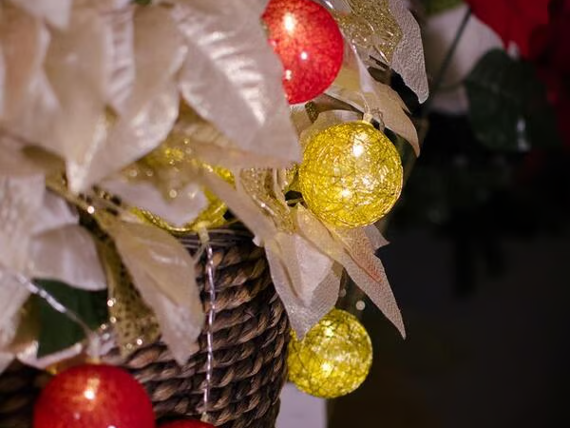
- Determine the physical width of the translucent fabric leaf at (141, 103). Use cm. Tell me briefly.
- About 5.3 centimetres.
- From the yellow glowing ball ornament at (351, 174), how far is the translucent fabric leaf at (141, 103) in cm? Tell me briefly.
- Close to 14.3 centimetres.
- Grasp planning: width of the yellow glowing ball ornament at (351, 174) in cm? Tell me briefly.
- It measures about 5.8 centimetres.
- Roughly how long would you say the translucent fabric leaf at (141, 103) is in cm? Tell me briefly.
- Looks like 9.0 centimetres.
